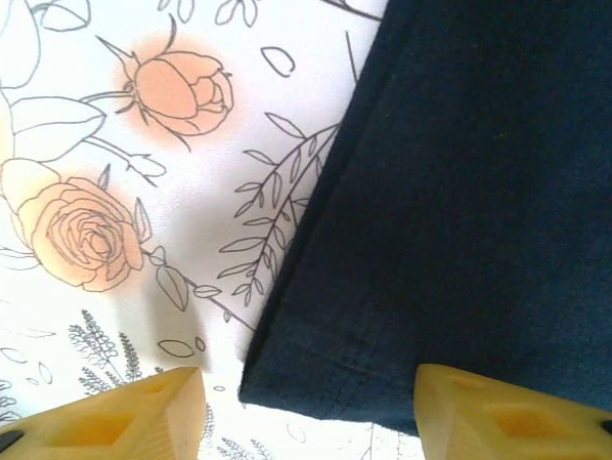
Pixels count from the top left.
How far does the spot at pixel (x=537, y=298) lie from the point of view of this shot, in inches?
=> 3.5 inches.
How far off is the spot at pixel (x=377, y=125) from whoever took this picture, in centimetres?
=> 7.8 centimetres.
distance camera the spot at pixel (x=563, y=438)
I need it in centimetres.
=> 6.0 centimetres.
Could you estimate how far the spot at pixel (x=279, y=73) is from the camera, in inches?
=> 3.0 inches.
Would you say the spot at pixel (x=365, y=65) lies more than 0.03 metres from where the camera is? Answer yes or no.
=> Yes.
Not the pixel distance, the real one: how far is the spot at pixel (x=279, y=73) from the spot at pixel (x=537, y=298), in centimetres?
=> 7.3 centimetres.
